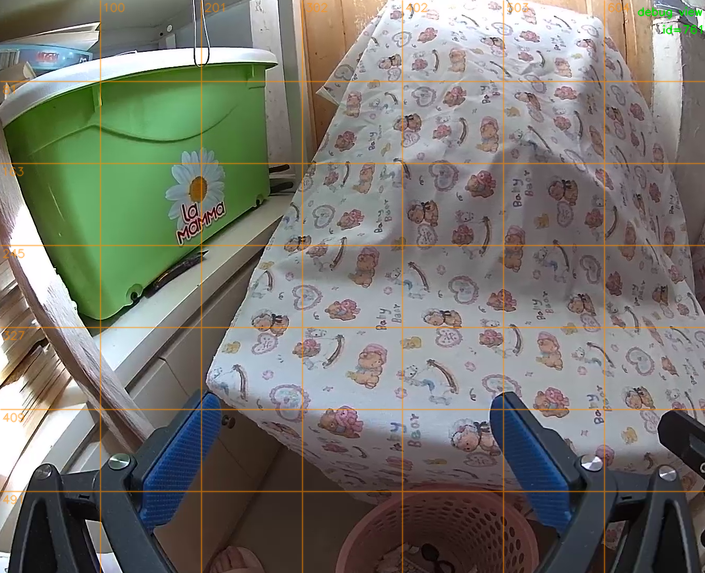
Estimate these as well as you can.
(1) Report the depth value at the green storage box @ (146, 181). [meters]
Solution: 0.292 meters.
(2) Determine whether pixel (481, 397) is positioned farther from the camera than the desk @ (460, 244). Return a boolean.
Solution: False
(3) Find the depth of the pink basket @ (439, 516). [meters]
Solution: 0.378 meters.
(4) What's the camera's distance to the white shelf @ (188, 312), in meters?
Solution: 0.336 meters.
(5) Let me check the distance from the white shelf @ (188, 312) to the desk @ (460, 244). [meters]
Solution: 0.317 meters.
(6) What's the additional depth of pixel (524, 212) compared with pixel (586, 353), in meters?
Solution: 0.057 meters.
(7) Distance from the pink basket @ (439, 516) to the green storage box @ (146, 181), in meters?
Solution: 0.592 meters.
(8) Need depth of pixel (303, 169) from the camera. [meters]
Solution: 0.561 meters.
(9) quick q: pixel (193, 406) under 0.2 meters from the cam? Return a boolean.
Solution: True
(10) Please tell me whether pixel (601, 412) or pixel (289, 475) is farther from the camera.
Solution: Pixel (289, 475).
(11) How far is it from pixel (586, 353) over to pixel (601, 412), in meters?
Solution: 0.071 meters.
